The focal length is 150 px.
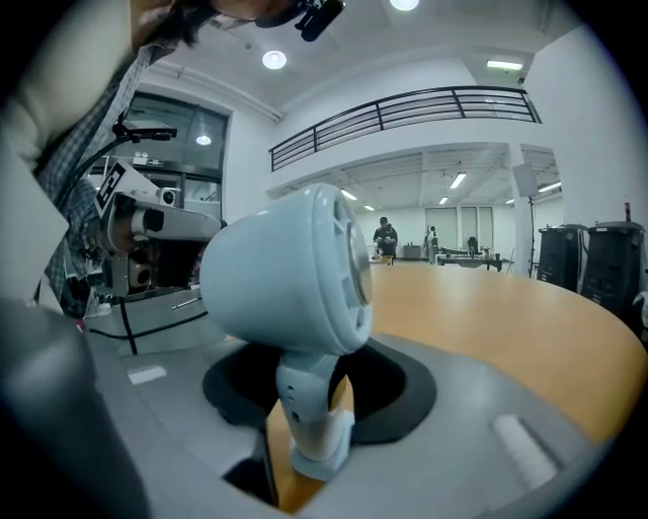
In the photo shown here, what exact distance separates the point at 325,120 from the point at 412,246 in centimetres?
444.1

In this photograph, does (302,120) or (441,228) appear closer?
(302,120)

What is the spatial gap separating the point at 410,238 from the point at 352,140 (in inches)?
148.49

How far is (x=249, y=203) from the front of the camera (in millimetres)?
3162

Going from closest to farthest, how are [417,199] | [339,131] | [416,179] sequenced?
[339,131], [416,179], [417,199]

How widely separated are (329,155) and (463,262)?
2761 millimetres

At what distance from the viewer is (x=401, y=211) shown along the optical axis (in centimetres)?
478.1

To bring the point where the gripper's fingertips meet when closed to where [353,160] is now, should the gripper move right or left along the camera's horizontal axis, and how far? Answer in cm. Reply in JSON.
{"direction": "right", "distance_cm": 50.9}

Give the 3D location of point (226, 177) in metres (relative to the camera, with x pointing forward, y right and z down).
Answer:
(2.661, -2.014, -1.619)

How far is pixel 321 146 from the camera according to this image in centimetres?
270.8

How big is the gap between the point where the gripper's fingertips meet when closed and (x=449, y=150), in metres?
3.27

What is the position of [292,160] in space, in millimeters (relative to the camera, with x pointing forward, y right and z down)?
(3125, -714, -2172)

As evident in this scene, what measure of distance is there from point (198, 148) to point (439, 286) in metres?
4.27

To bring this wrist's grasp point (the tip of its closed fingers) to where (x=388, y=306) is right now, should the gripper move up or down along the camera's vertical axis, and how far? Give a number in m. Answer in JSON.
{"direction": "down", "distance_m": 0.064}

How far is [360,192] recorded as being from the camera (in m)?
4.04

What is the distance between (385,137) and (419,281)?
8.162 ft

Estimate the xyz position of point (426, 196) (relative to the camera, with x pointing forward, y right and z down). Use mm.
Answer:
(3935, 3113, -1805)

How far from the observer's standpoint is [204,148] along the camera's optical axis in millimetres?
2382

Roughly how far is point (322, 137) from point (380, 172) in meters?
1.41

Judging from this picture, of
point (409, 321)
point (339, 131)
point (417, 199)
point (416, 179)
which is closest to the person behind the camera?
point (409, 321)

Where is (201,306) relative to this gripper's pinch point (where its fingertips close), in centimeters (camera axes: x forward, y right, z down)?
(161.8, -166.2, 64.3)

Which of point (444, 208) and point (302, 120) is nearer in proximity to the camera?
point (302, 120)

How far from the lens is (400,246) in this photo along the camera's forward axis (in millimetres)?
4955

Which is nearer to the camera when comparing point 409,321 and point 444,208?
point 409,321

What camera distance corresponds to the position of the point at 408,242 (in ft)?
15.70

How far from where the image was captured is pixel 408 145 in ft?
5.83

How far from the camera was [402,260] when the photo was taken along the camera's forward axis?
499.3 centimetres
